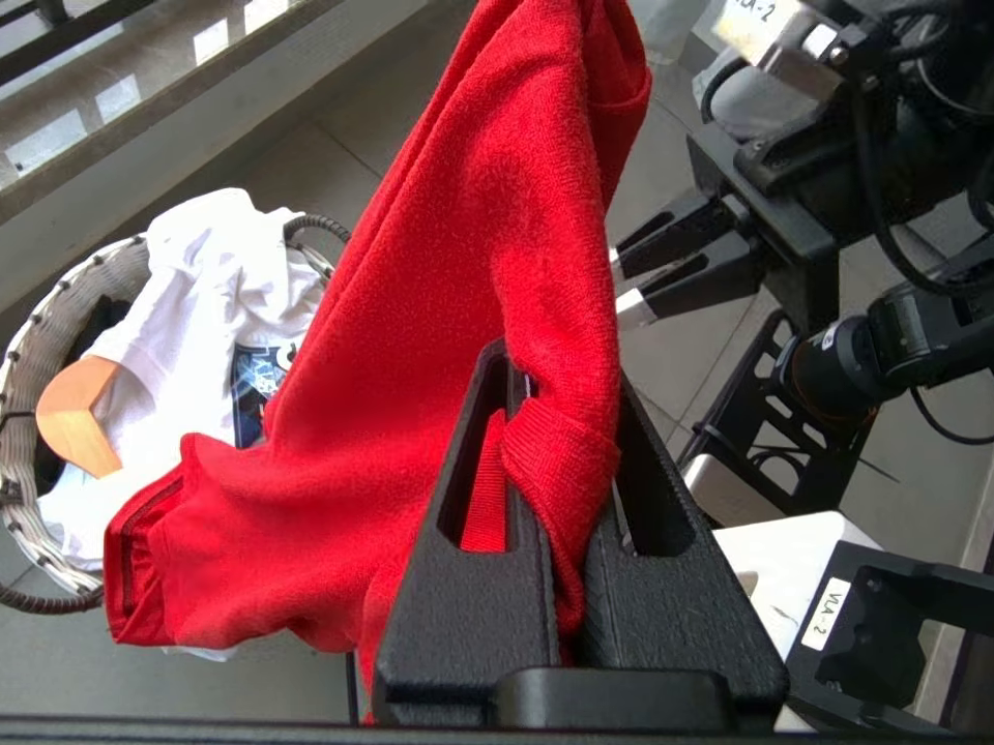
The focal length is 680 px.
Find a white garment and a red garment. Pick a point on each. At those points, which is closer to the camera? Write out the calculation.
White garment: pixel (233, 291), depth ~ 67.7 cm
Red garment: pixel (500, 224), depth ~ 13.5 cm
Compare the depths: 13.5 < 67.7
Answer: red garment
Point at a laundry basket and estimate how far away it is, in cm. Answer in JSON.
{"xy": [109, 275], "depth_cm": 67.9}
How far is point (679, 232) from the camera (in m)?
0.326
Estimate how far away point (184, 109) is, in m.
0.875
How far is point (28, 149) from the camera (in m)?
0.743
